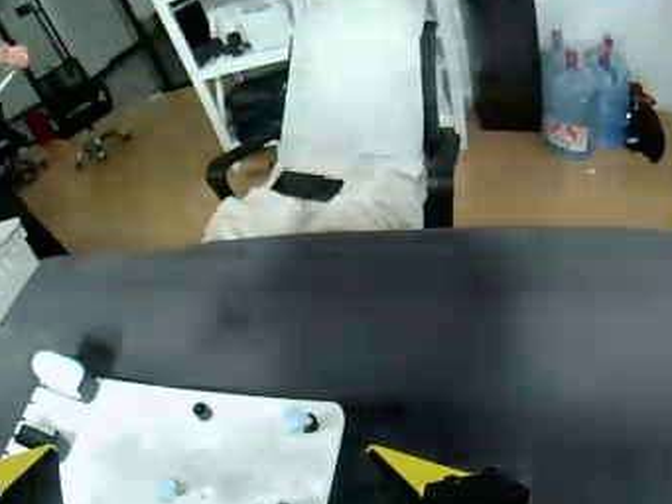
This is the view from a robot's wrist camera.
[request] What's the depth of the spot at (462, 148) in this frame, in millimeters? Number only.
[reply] 1861
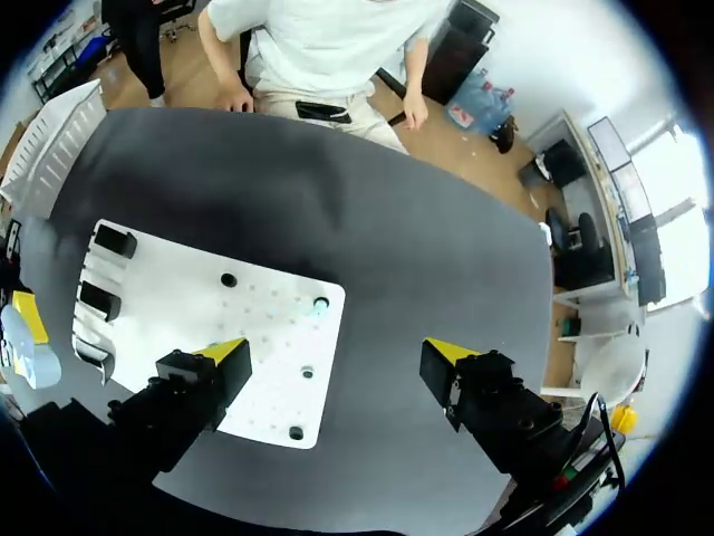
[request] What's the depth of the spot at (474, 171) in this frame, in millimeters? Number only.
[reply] 1364
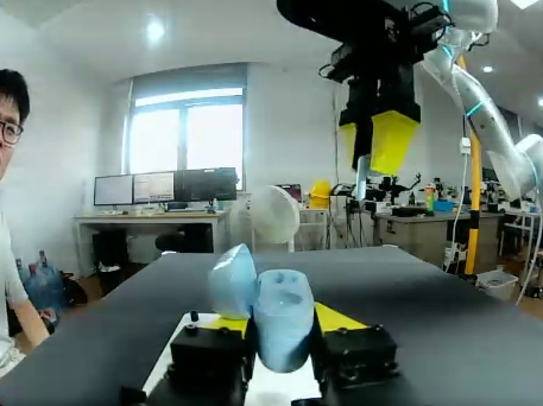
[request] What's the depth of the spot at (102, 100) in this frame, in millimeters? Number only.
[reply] 2398
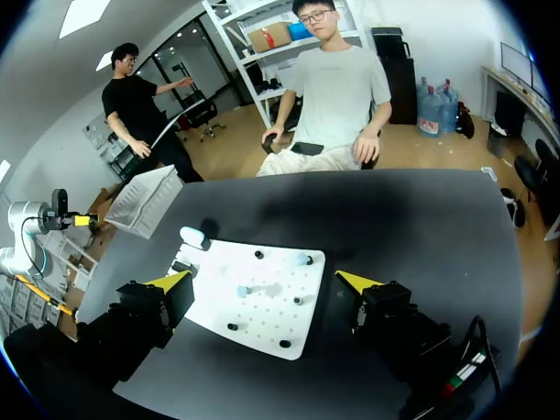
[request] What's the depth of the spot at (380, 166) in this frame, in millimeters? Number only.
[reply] 1324
